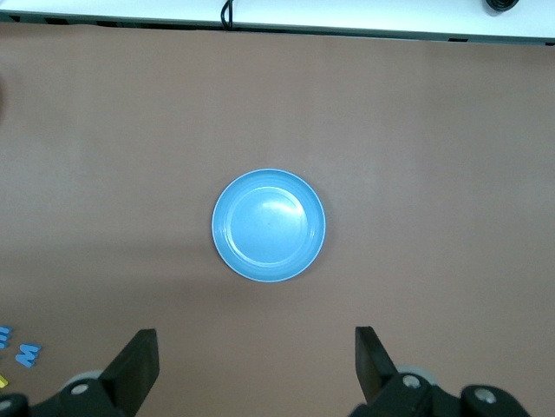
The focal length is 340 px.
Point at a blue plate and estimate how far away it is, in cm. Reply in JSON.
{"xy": [269, 219], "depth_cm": 60.3}
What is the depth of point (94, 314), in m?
0.601
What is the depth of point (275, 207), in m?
0.603
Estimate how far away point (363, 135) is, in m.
0.610
